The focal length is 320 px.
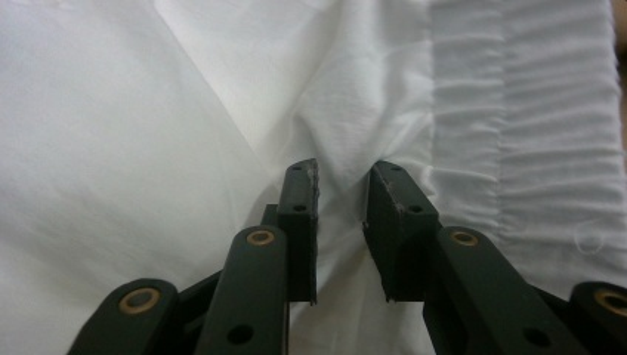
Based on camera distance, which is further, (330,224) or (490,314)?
(330,224)

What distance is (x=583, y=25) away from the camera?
136 mm

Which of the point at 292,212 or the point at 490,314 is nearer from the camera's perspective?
the point at 490,314

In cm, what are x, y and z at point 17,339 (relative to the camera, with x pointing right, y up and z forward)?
(-10.1, -5.5, 10.9)

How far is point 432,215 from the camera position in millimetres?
76

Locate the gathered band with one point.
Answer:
(534,124)

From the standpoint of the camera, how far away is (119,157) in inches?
5.04

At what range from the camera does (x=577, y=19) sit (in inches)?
5.35

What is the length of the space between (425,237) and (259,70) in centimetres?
11.3

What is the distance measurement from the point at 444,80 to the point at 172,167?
0.123 meters

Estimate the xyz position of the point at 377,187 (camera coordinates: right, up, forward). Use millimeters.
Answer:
(20, -3, 98)

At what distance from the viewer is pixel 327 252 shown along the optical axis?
0.110m

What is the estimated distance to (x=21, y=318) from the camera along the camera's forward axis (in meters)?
0.111

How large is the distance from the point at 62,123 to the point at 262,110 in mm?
80

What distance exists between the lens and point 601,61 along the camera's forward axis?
0.438 ft

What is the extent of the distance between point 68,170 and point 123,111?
0.031 metres

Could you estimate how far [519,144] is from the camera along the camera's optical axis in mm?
134

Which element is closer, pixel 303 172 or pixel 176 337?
pixel 176 337
